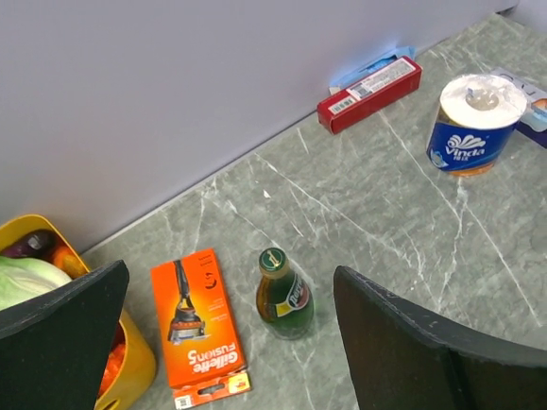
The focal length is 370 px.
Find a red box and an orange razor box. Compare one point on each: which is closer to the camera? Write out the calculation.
Red box: at (394, 80), depth ≈ 62.8 cm
Orange razor box: at (205, 364), depth ≈ 47.3 cm
Depths: 47.3 < 62.8
Answer: orange razor box
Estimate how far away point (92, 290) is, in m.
0.118
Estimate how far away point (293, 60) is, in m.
0.584
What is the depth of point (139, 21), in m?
0.425
